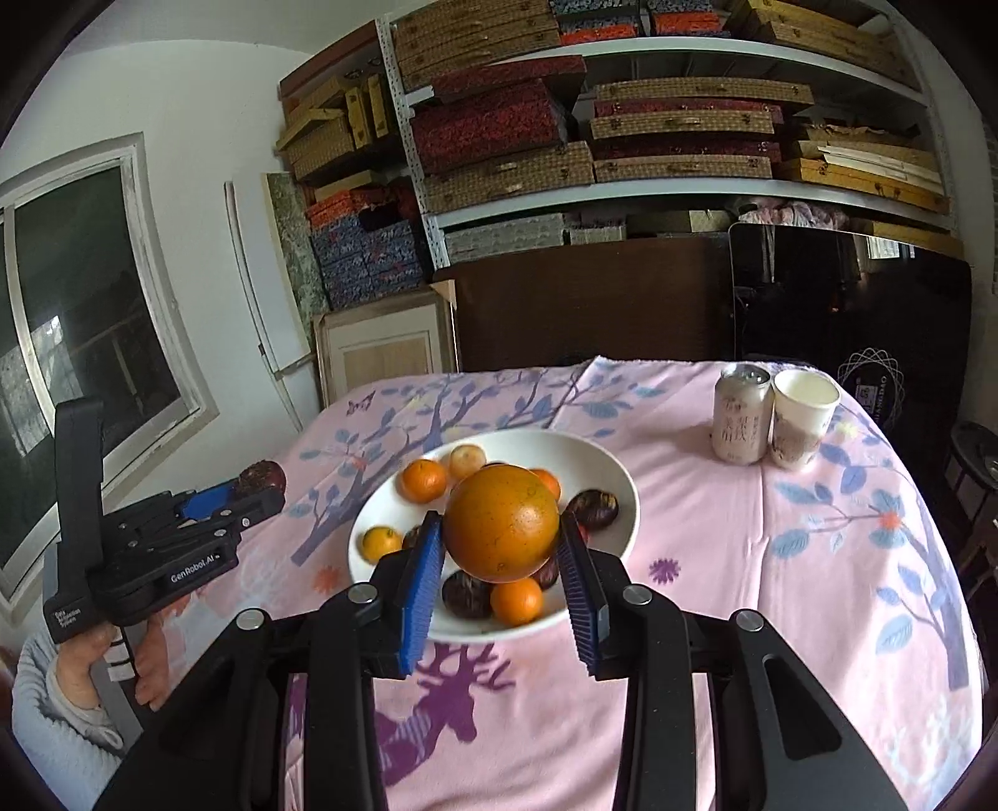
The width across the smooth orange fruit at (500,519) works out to 3cm.
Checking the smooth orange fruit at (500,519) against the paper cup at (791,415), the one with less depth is the smooth orange fruit.
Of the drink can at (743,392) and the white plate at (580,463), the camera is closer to the drink can.
